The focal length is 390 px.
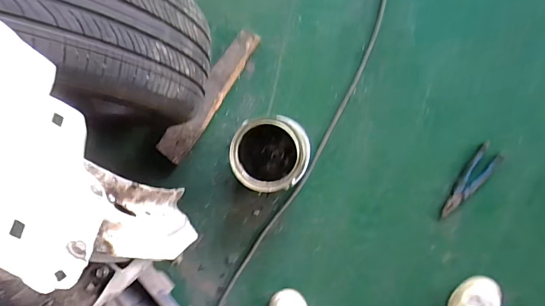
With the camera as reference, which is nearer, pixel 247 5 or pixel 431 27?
pixel 431 27

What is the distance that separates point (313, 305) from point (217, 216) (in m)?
0.344

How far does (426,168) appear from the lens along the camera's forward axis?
3.076 ft

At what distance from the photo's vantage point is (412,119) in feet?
3.086

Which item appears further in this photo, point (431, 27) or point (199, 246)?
point (199, 246)

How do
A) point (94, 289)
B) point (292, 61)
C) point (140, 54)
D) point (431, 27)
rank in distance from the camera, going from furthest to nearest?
1. point (292, 61)
2. point (431, 27)
3. point (140, 54)
4. point (94, 289)

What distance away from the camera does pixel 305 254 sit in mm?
1008

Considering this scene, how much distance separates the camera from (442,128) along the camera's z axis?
91.8 centimetres

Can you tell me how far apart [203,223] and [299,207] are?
26.1 cm

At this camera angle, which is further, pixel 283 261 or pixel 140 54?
pixel 283 261

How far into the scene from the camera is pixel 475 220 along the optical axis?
42.68 inches

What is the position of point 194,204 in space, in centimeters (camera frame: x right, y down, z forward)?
(-20.5, 13.5, 102.9)

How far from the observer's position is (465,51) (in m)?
0.876

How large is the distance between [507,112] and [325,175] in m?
0.423

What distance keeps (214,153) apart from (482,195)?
74.1 cm

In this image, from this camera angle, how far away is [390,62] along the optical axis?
0.929 meters

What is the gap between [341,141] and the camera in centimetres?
95.0

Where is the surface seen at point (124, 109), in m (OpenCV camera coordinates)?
(-0.321, -0.094, 0.840)

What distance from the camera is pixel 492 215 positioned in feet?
3.344

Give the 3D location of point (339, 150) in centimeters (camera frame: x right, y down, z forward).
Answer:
(16.3, -0.7, 95.1)

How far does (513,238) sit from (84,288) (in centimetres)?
98.7

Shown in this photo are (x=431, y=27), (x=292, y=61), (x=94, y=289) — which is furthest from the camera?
(x=292, y=61)

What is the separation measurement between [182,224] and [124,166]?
0.555 metres
